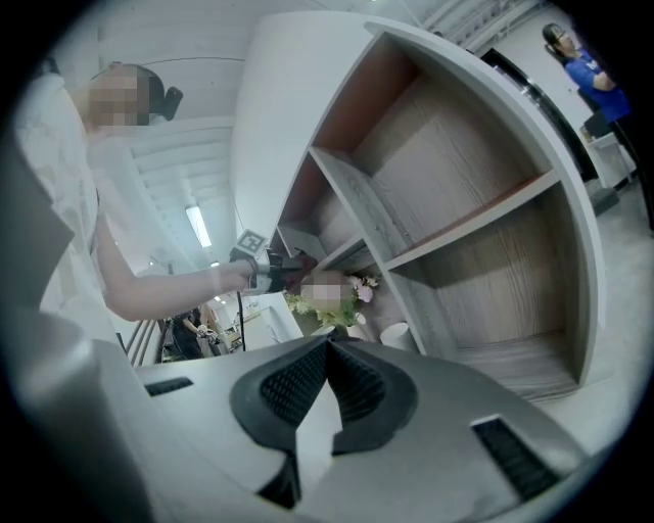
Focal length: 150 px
the spot at (x=258, y=359) camera depth (millimetres): 72
estimated depth of the spot at (x=190, y=189) (millimetres): 1628
depth of the spot at (x=433, y=217) (millimetres): 261
the spot at (x=252, y=331) camera range (millimetres): 1469
